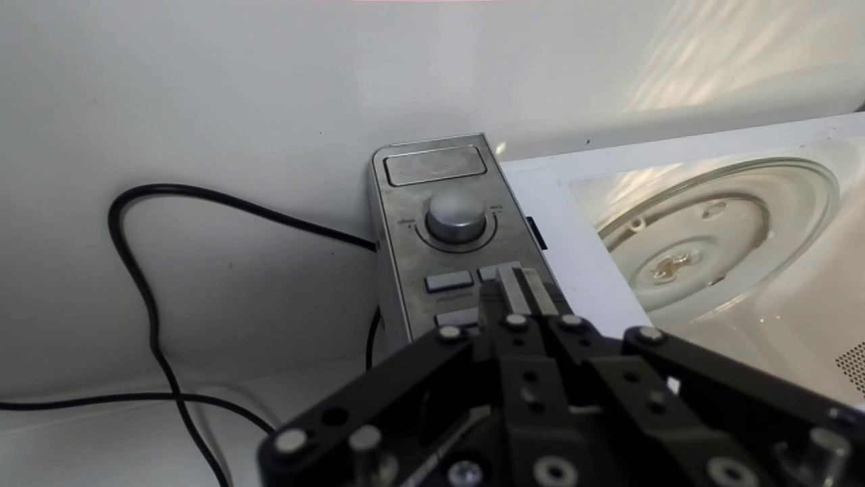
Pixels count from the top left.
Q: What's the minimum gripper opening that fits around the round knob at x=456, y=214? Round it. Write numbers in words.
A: three centimetres
